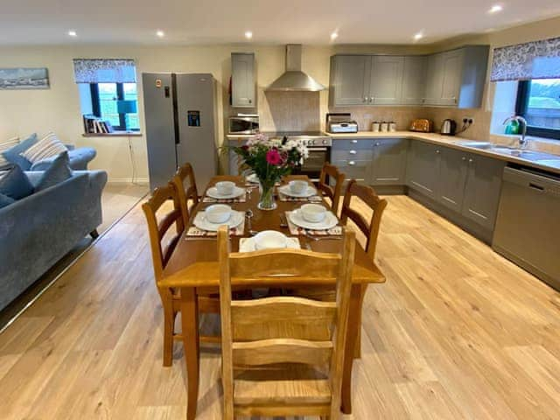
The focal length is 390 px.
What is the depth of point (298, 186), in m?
2.527
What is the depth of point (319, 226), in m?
1.936
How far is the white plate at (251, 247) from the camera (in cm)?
162.4
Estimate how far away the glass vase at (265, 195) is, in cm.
221.7
